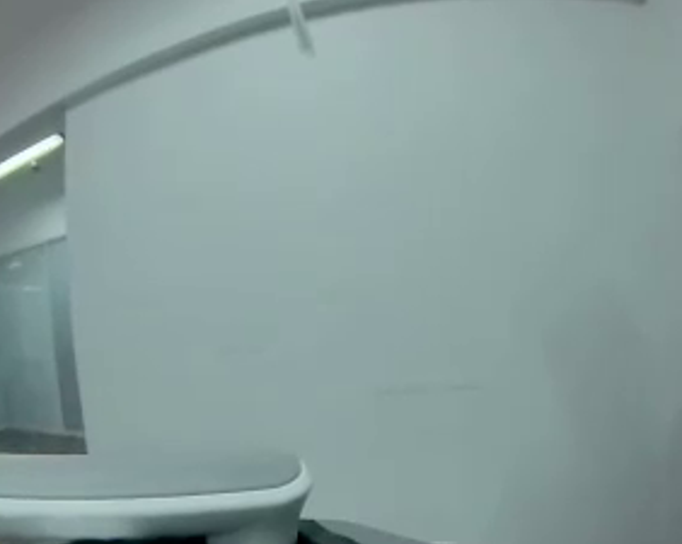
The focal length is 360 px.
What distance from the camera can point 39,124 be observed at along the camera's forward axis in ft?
4.25

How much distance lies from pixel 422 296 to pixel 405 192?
0.30 meters

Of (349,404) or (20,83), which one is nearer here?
(349,404)

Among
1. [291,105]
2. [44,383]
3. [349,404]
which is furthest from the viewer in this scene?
[44,383]

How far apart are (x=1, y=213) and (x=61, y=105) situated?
374.1cm

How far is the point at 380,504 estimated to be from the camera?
0.98 meters

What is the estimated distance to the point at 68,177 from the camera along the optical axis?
48.06 inches

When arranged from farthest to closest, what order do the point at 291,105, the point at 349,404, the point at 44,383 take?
the point at 44,383 > the point at 291,105 > the point at 349,404

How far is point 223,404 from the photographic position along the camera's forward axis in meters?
1.05

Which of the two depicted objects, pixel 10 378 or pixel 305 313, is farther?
pixel 10 378

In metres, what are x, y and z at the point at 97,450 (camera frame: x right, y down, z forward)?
(-0.911, 0.673, 1.072)

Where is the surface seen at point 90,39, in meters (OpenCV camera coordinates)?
(-0.975, -1.053, 1.235)

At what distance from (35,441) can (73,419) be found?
0.55 meters

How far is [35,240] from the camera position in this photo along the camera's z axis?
3.31 metres

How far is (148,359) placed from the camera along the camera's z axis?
1096 mm

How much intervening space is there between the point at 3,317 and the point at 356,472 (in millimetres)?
4865

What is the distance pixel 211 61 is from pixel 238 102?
22.2cm

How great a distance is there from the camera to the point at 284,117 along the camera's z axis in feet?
3.77

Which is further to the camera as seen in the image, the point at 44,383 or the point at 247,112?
the point at 44,383

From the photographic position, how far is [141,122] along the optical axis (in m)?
1.21

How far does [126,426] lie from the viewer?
107.4 centimetres

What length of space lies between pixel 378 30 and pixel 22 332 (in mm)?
4659

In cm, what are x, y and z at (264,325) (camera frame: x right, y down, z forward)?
(-22.5, 15.7, 107.3)
